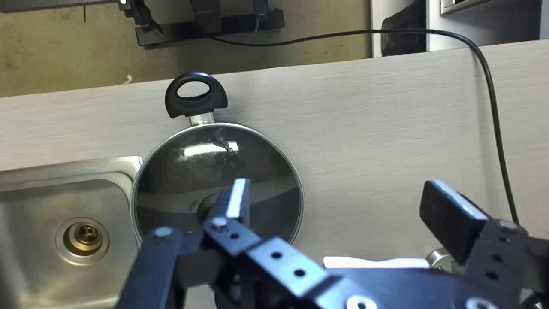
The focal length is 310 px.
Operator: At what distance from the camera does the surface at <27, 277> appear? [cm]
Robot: The camera is 52.0 cm from the surface at <27, 277>.
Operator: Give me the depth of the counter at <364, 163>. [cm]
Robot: Close to 57.1 cm.
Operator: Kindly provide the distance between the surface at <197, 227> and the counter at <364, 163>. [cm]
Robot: My estimate is 30.9 cm.
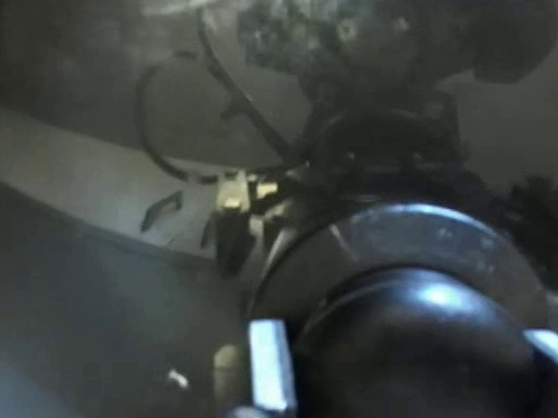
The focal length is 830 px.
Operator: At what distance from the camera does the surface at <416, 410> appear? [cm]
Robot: The camera is 15.3 cm from the surface at <416, 410>.
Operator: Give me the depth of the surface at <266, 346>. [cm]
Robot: Close to 15.2 cm.
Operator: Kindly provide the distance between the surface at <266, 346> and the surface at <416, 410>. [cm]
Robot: My estimate is 3.1 cm.
